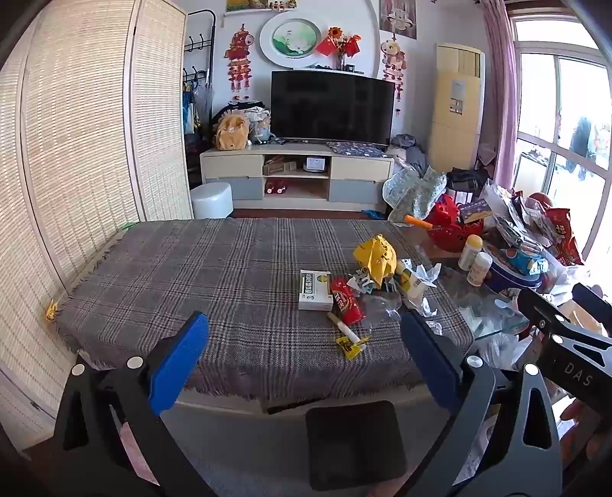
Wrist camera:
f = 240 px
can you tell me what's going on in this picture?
robot arms or grippers reach toward a cloth-covered table with wrappers and small packages on it, in a cluttered living room with a folding screen on the left and a big window on the right.
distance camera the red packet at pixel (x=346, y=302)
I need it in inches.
16.5
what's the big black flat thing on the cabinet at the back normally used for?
it's a tv, used for watching shows and videos.
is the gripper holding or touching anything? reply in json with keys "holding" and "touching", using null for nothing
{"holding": null, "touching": null}
